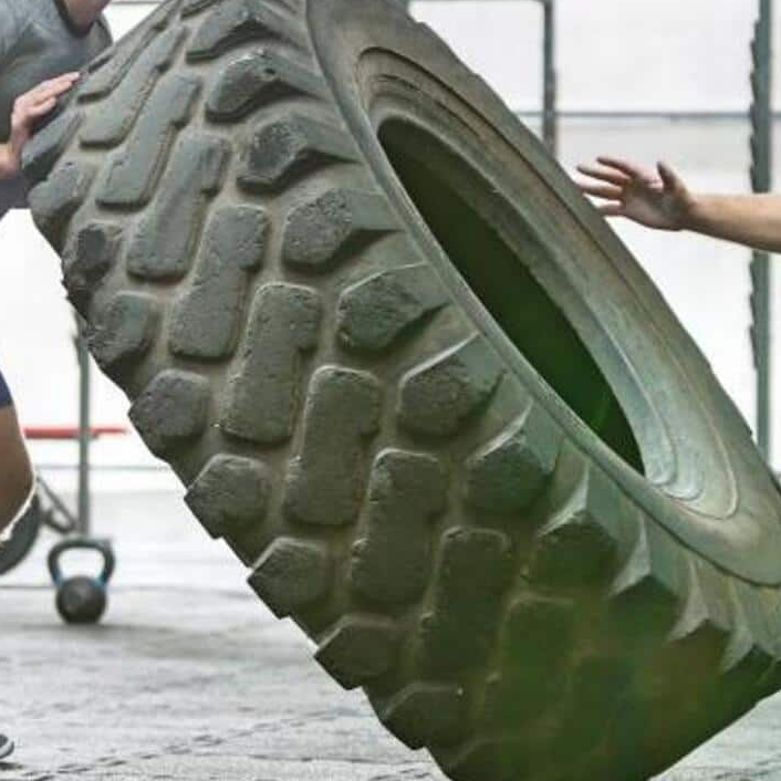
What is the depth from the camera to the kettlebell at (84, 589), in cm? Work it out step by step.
Opposite edges: (81, 534), (81, 626)
True size across the line of sight ~ 19.3 cm
Size in pixels = 626 - 534 = 92 px
Focal length ~ 2640 px
Depth = focal length * true size / size in pixels = 2640 * 19.3 / 92 = 553.8 cm
